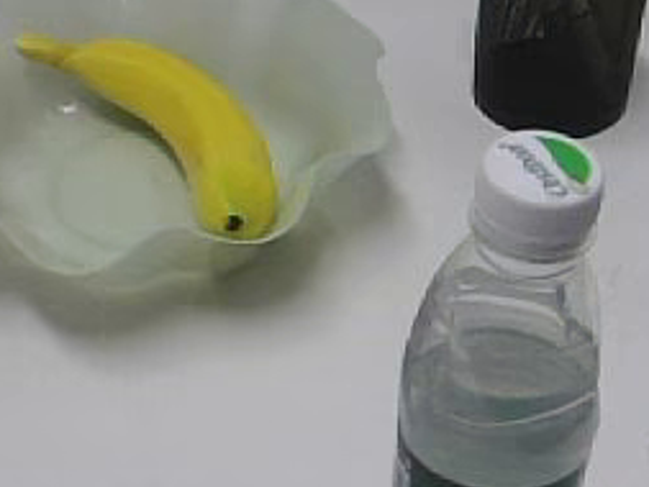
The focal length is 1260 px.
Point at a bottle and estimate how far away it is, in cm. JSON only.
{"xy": [498, 378], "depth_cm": 32.6}
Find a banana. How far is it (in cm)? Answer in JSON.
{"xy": [219, 147], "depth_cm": 50.5}
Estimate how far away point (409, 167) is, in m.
0.579
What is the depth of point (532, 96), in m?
0.589
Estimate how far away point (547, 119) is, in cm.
59.5
